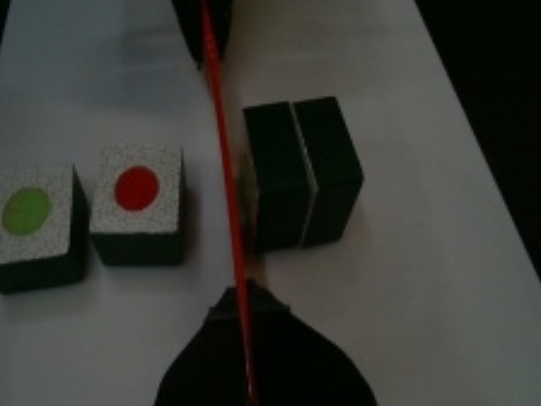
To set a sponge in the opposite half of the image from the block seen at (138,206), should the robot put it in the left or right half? right
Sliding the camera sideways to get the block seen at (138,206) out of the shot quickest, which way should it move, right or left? right
